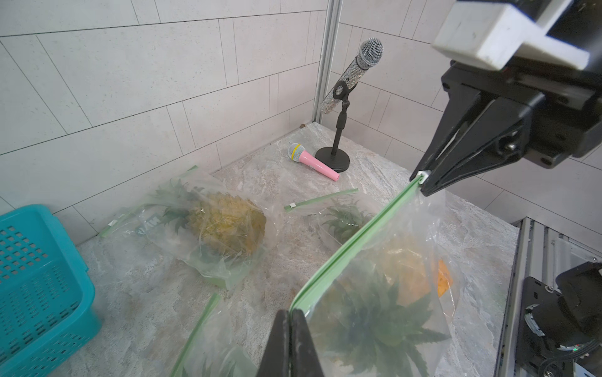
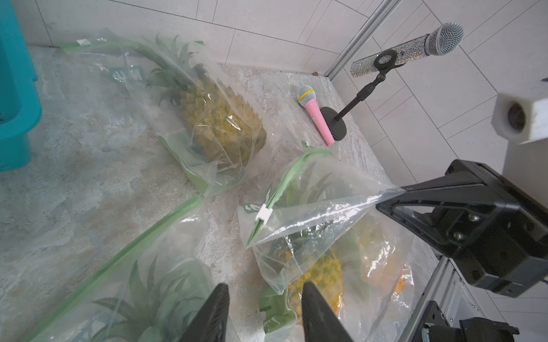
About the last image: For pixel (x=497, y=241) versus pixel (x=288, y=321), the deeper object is pixel (x=288, y=321).
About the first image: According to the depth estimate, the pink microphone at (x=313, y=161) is 62.3 cm from the camera.
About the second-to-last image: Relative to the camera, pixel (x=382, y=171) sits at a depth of 65.8 cm.
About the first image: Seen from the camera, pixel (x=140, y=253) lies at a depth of 41.7 cm.
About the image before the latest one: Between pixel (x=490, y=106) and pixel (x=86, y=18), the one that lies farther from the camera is pixel (x=86, y=18).
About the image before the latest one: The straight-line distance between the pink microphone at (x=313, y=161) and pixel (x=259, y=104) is 23.1 cm.
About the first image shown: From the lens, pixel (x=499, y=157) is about 18.1 cm away.
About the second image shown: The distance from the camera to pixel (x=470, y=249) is 17.9 cm.
